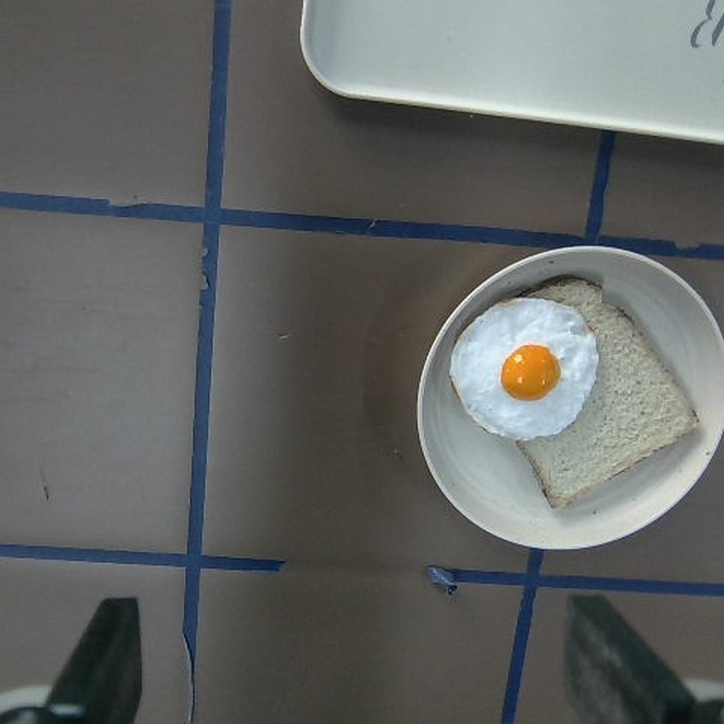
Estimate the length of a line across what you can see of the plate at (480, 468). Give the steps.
Real span ≈ 20.3 cm
Edges: (573, 248), (573, 548)
Apparent span = 548 - 248 = 300 px
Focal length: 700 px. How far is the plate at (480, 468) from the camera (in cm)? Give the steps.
Distance from the camera = focal length · real span / apparent span = 700 · 20.3 / 300 = 47.4 cm
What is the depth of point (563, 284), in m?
0.440
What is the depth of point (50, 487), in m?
0.480
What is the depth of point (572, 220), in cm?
44.4
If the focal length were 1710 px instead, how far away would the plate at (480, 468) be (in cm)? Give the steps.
Distance from the camera = focal length · real span / apparent span = 1710 · 20.3 / 300 = 115.7 cm
